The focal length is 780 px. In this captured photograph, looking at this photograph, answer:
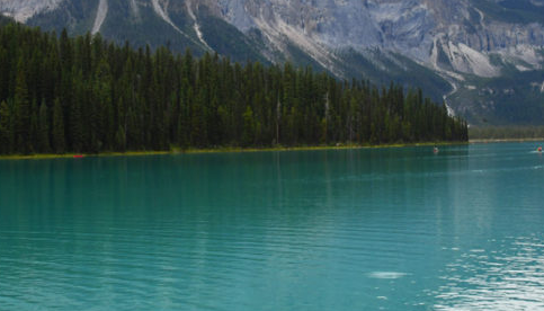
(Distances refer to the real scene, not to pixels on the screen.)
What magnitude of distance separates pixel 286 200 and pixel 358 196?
24.1ft

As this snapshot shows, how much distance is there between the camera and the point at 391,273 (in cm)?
3656

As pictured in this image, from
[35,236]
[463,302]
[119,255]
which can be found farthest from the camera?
[35,236]

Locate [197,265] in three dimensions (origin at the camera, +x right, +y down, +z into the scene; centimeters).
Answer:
(-371, 553, 3947)

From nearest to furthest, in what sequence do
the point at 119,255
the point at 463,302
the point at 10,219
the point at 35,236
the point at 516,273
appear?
the point at 463,302
the point at 516,273
the point at 119,255
the point at 35,236
the point at 10,219

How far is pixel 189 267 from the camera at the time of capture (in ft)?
128

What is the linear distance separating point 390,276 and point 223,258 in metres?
9.76

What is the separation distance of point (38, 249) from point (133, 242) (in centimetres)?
541

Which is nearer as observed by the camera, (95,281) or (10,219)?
(95,281)

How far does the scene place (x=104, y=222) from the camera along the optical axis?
57052 millimetres

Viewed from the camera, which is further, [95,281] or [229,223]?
[229,223]

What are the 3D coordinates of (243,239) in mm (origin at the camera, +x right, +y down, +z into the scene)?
(-1692, 5158, 47968)

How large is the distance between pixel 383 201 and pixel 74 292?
137ft

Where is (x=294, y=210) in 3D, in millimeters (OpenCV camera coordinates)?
(1908, 4509, 64152)

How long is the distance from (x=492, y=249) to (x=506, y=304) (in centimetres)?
1379

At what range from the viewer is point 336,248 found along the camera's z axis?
44185mm

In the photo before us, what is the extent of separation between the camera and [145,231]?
52.1m

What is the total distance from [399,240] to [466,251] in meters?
5.48

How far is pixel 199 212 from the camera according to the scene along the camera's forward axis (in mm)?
63165

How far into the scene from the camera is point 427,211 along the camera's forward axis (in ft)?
203

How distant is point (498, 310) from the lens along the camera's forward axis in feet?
93.8

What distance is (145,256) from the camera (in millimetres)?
42390

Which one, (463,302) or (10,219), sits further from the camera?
(10,219)
